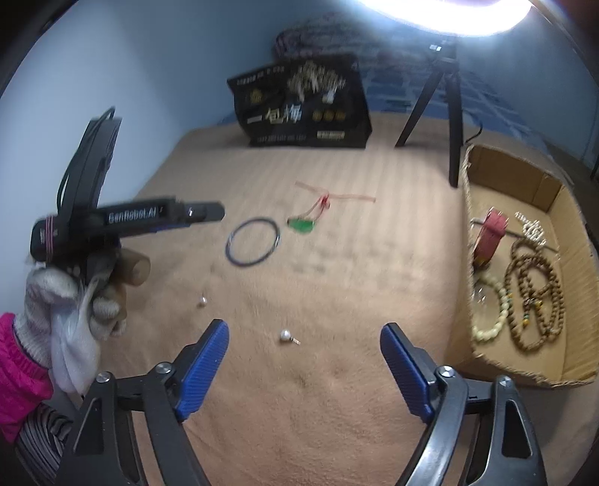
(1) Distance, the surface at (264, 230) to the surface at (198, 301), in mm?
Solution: 118
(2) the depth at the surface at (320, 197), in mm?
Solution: 287
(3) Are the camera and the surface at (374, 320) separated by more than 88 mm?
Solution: Yes
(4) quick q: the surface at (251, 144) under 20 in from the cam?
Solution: Yes
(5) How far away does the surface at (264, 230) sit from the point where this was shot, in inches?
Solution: 11.0
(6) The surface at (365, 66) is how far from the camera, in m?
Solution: 0.705
